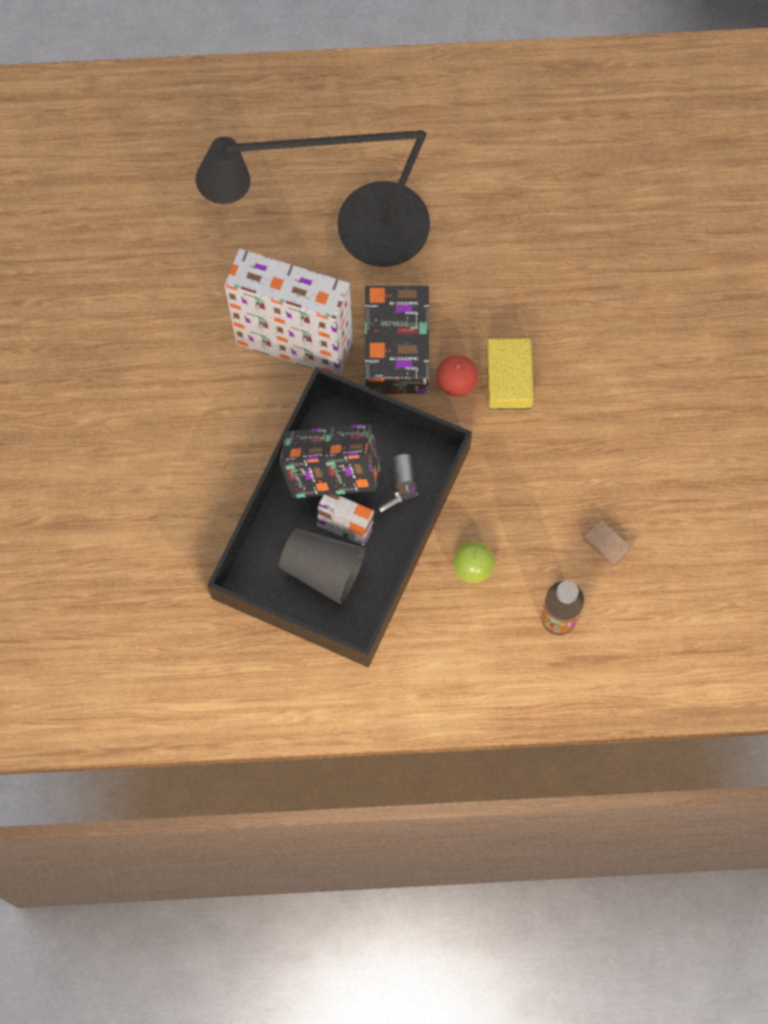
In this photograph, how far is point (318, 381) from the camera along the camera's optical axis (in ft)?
9.588

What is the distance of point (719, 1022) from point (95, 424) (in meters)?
1.518

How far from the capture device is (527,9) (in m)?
3.967

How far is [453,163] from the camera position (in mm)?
3076

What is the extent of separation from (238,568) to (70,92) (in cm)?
86.8

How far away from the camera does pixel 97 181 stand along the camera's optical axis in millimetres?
3070

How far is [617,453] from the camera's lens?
2.922 meters

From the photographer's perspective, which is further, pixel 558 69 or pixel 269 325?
pixel 558 69

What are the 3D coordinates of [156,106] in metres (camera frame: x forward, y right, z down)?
(3.111, -0.373, -0.665)

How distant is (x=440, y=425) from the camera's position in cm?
287.0

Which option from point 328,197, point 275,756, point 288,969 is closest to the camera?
point 275,756

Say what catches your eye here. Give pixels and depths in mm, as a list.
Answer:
- battery (405, 476): 2874 mm
- box (607, 543): 2855 mm

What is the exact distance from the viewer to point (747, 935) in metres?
3.384

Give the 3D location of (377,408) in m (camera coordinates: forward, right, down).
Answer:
(2.922, -0.010, -0.159)

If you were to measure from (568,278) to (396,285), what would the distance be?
0.284 metres

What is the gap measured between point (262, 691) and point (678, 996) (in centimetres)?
106.5

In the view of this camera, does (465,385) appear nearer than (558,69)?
Yes

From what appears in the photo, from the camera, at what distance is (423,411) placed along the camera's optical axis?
9.399 ft
